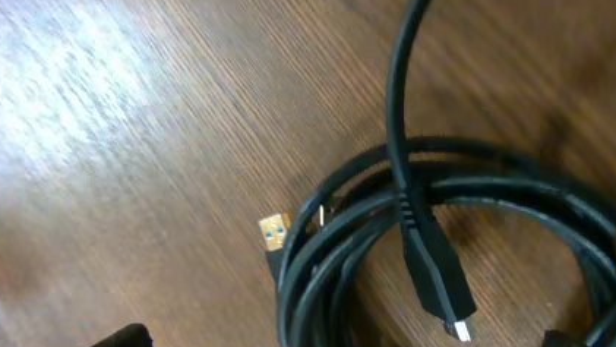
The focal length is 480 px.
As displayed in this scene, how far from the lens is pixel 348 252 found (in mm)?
160

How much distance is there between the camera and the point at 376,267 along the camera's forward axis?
0.607ft

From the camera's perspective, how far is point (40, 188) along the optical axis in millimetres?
254

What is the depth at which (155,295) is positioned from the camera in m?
0.227

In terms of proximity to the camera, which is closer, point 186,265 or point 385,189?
point 385,189

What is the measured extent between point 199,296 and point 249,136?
0.076 meters

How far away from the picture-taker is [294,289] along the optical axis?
0.167 metres

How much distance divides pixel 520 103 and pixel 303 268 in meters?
0.096

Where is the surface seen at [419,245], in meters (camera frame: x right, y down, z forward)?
(0.034, 0.022, 0.141)

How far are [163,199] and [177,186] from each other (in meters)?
0.010

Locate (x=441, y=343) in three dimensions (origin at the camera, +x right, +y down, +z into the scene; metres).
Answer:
(0.051, 0.065, 0.176)

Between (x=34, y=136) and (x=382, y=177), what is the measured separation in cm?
18.7

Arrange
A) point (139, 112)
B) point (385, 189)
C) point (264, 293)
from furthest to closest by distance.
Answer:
point (139, 112) → point (264, 293) → point (385, 189)

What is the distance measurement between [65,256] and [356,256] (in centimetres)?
16.3

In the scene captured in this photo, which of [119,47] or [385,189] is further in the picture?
[119,47]

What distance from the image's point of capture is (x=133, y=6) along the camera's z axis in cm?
22.8

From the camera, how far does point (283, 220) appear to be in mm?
200

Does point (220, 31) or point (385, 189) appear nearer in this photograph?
point (385, 189)

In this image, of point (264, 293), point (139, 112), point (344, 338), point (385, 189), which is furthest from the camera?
point (139, 112)

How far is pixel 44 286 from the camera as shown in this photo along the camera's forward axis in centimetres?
25.5

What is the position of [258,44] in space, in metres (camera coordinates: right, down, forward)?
(-0.020, -0.054, 0.204)

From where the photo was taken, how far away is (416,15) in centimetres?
17.0

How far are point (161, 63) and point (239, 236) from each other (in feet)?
0.284
